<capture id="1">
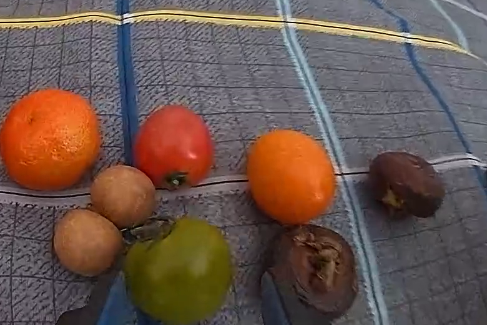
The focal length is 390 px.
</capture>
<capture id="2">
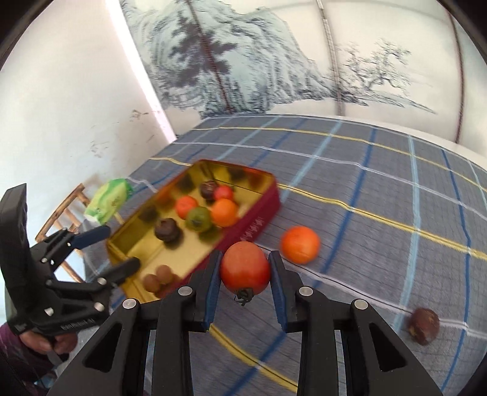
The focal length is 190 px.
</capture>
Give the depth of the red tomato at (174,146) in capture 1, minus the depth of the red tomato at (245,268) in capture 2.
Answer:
0.046m
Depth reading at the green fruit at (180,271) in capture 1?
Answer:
0.121m
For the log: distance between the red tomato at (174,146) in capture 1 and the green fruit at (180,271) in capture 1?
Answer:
0.049m
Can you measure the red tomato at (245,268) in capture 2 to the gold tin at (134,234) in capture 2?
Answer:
0.263m
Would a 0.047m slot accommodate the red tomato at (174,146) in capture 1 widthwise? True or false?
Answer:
True
